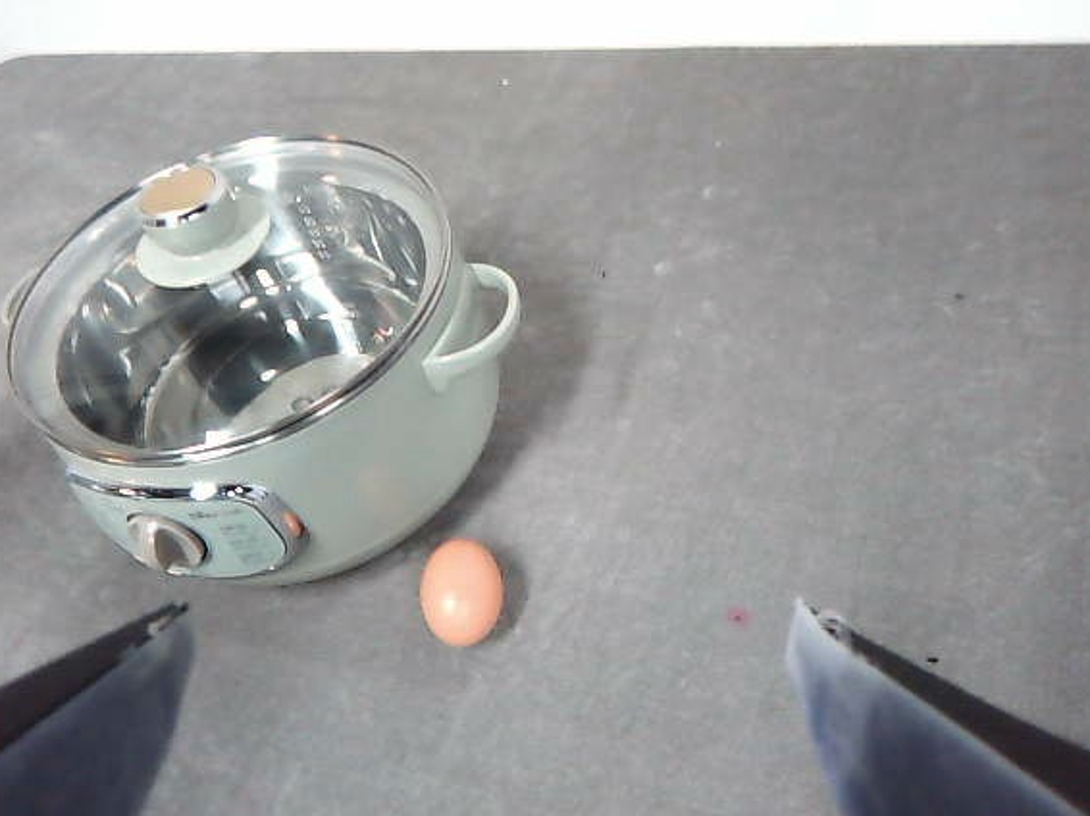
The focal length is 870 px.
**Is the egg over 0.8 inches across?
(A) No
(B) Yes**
B

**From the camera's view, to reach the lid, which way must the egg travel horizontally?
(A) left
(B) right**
A

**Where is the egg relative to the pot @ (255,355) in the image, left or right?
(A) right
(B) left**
A

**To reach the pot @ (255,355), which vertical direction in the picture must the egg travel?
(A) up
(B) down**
A

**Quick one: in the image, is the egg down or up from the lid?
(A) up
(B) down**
B

